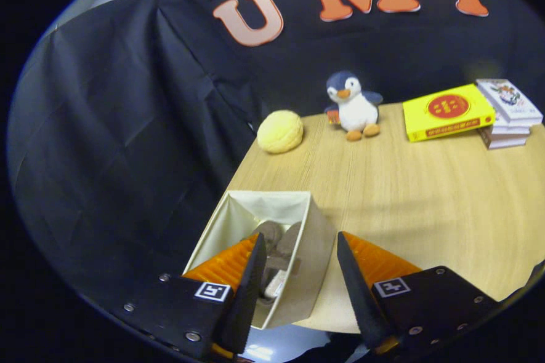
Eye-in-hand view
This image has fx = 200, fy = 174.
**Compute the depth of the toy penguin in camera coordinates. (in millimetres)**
about 550 millimetres

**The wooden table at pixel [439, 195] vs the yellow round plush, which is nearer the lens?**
the wooden table

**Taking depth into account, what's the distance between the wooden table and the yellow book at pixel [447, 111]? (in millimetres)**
about 266 millimetres

